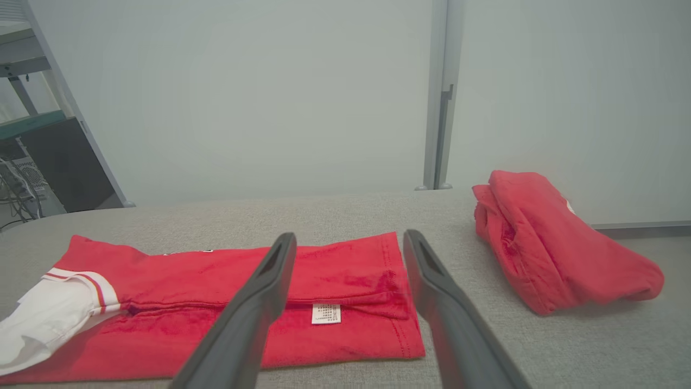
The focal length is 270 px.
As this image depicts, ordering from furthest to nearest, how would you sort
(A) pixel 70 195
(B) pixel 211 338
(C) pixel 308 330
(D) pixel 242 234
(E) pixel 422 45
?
(A) pixel 70 195 → (E) pixel 422 45 → (D) pixel 242 234 → (C) pixel 308 330 → (B) pixel 211 338

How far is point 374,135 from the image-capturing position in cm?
72.4

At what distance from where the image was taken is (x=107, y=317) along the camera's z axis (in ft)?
0.75

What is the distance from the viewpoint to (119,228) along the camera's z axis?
42.3 cm

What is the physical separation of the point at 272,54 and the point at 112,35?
396 mm

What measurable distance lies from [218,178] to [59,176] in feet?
3.73

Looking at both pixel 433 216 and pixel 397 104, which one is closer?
pixel 433 216

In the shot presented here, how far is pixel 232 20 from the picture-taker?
2.072 ft

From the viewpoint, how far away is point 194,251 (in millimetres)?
338

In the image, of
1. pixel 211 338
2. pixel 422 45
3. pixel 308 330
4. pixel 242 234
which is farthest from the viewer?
pixel 422 45

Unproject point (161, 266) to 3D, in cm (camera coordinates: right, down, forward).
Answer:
(-19.9, 7.7, 28.1)

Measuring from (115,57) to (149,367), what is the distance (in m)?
0.80

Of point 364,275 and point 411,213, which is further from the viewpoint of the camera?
point 411,213

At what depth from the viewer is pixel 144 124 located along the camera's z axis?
29.37 inches

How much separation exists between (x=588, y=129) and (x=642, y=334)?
66.6 centimetres

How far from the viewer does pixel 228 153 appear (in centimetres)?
77.0

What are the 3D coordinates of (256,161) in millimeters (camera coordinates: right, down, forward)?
(-256, -93, 777)

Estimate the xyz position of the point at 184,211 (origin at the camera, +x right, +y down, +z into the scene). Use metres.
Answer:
(-0.278, 0.030, 0.460)

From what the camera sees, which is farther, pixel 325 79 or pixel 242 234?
pixel 325 79

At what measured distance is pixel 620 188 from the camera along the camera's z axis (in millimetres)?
747

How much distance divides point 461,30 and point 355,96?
0.891 ft

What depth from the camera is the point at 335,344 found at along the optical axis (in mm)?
207

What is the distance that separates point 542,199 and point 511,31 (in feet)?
1.71
